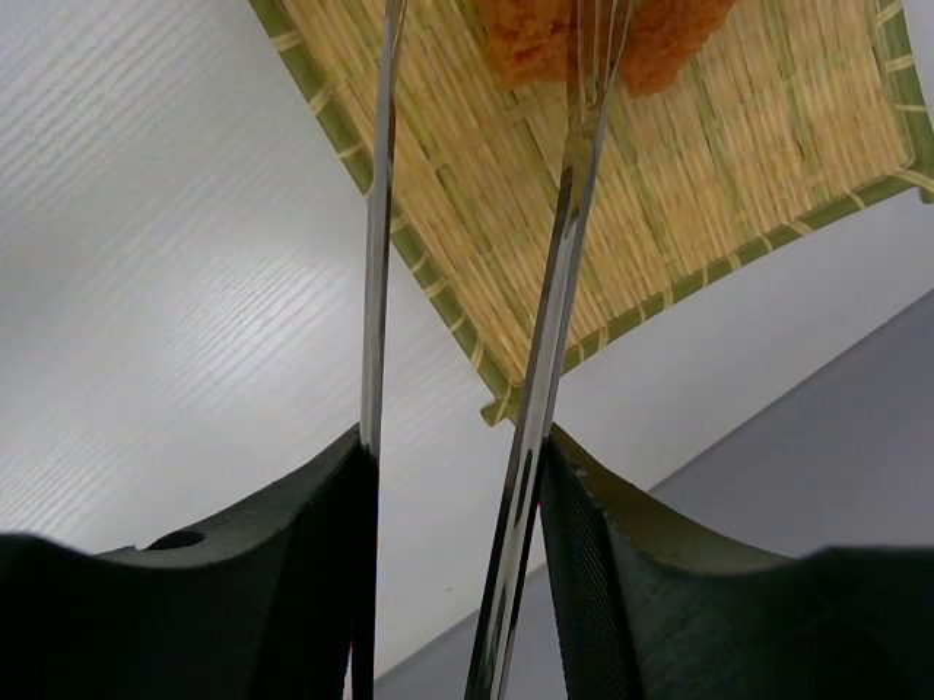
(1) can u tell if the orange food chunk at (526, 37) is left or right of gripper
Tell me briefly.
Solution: To grasp the orange food chunk at (526, 37), the jaws have to slide right.
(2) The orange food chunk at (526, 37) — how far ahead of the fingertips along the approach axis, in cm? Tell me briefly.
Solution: The axial distance from the jaws to the orange food chunk at (526, 37) is 10.7 cm.
